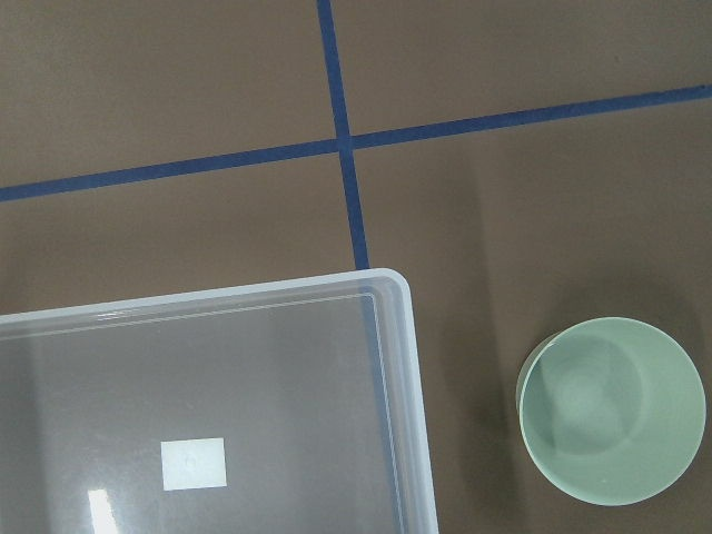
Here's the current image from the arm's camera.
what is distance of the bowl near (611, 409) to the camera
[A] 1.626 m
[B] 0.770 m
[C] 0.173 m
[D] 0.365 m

[D]

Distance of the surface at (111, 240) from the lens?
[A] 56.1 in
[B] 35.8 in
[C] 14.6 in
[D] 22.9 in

[C]

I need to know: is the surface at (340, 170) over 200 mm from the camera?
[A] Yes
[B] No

[A]

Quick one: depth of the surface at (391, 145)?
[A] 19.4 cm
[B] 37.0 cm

[B]

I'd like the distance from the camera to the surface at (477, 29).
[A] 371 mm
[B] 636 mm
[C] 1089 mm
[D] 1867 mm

[A]

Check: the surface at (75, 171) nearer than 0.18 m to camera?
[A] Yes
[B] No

[B]

